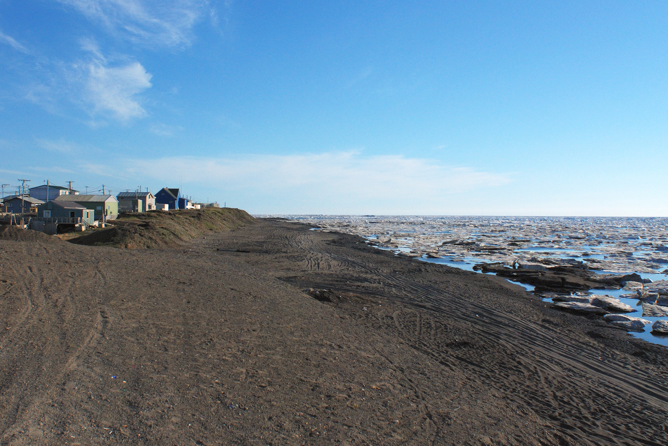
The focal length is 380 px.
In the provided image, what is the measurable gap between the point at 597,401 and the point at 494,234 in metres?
69.1

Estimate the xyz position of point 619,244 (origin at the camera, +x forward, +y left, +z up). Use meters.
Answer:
(50.83, -39.32, -3.00)

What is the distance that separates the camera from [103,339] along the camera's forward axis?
865cm

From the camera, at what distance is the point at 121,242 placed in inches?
971

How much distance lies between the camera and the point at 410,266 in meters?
26.0

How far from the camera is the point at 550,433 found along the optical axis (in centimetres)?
635

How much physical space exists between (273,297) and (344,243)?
97.8ft

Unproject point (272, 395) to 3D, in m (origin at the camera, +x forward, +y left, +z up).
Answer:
(6.85, 1.08, -3.07)

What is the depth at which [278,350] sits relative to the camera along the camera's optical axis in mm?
9062

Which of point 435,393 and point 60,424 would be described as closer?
point 60,424

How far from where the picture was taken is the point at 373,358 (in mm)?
9090

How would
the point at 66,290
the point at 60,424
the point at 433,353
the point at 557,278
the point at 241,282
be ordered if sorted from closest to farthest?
the point at 60,424, the point at 433,353, the point at 66,290, the point at 241,282, the point at 557,278

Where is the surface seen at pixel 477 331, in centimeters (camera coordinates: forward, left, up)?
(1218, -465, -351)

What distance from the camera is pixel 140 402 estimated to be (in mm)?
6156

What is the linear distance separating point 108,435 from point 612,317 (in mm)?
16532

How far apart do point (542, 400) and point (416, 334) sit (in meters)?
4.22

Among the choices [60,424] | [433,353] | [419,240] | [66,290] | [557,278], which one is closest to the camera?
[60,424]

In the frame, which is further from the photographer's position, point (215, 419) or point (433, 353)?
point (433, 353)

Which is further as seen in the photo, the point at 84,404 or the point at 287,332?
the point at 287,332

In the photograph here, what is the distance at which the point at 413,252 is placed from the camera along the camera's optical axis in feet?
121

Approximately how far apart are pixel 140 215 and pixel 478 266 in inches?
1877

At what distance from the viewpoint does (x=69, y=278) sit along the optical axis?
13.3 meters

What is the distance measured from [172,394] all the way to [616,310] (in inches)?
683
